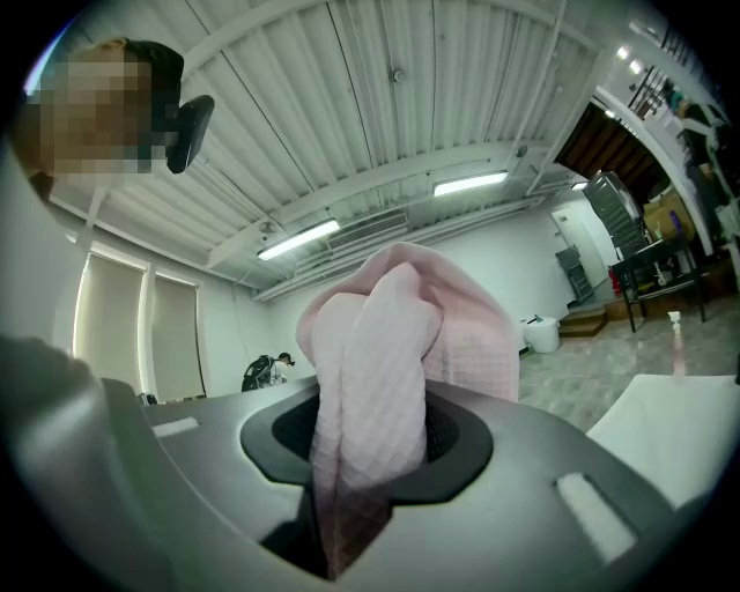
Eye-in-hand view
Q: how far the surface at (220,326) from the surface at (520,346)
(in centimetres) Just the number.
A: 492.9
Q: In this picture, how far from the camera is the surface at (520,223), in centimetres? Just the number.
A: 286.8
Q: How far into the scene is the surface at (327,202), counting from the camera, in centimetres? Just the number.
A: 180.6
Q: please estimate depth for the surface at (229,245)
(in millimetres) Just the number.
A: 1908
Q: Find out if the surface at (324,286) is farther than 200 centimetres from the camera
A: yep
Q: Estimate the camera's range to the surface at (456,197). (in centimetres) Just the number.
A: 257.1
